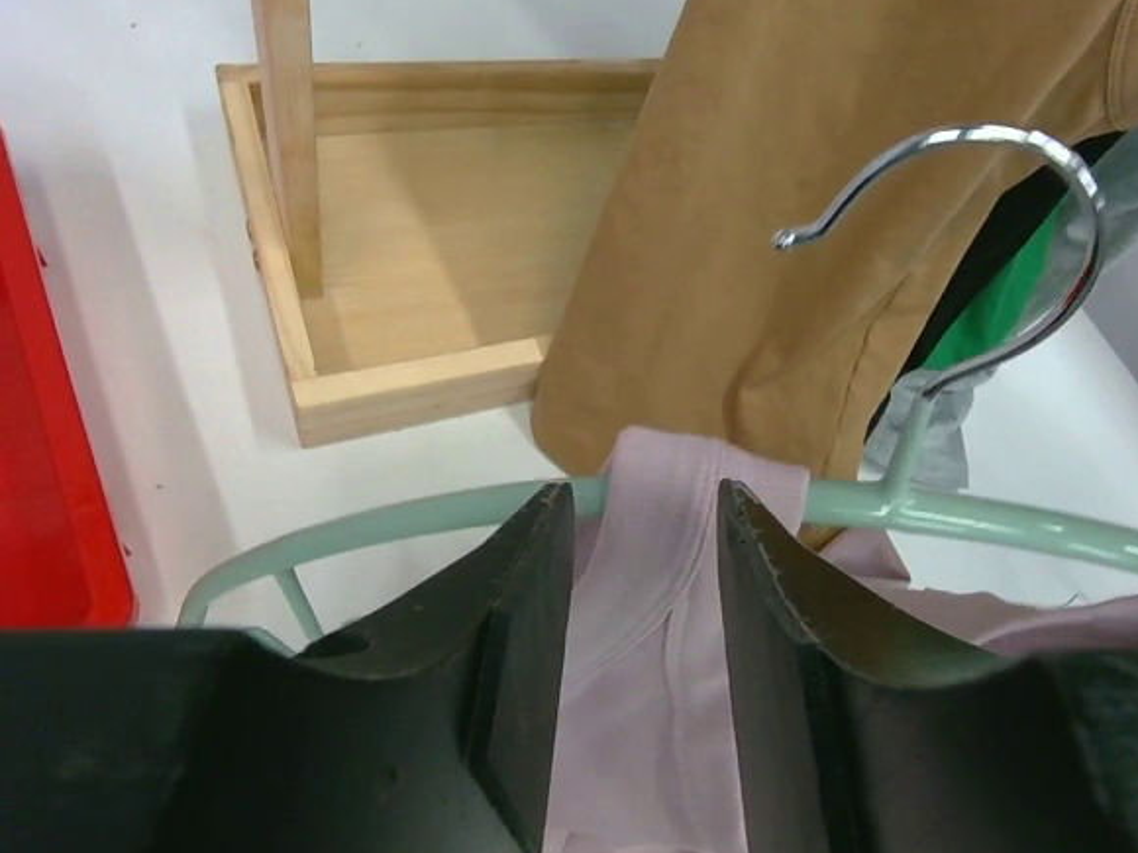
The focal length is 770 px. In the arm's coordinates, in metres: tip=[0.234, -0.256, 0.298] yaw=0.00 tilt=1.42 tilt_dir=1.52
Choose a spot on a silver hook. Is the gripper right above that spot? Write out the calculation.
Silver hook: at (1066, 161)
Spot straight below the gripper: (598, 557)
Offset right in the image ≈ 0.229 m
Offset up in the image ≈ 0.227 m
Image right, in the arm's axes = (cos(yaw), sin(yaw)) = (cos(0.00), sin(0.00)) = (1.000, 0.000)
Image up, in the arm's axes = (-sin(yaw), cos(yaw)) = (0.000, 1.000)
Move = offset right × image right + offset up × image up = 0.229 × (1.000, 0.000) + 0.227 × (0.000, 1.000) = (0.229, 0.227) m
New position = tip + move = (0.234, -0.256) + (0.229, 0.227) = (0.463, -0.029) m
Length of the move = √(0.229² + 0.227²) = 0.322 m
Lined up (within 0.02 m)? 0.322 ≥ 0.02, so no
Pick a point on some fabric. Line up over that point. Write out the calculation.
Fabric: at (821, 48)
Spot straight below the gripper: (598, 557)
Offset right in the image ≈ 0.104 m
Offset up in the image ≈ 0.264 m
Image right, in the arm's axes = (cos(yaw), sin(yaw)) = (cos(0.00), sin(0.00)) = (1.000, 0.000)
Image up, in the arm's axes = (-sin(yaw), cos(yaw)) = (0.000, 1.000)
Move = offset right × image right + offset up × image up = 0.104 × (1.000, 0.000) + 0.264 × (0.000, 1.000) = (0.104, 0.264) m
New position = tip + move = (0.234, -0.256) + (0.104, 0.264) = (0.338, 0.008) m
Length of the move = √(0.104² + 0.264²) = 0.284 m
Lined up already (within 0.02 m)? 0.284 ≥ 0.02, so no
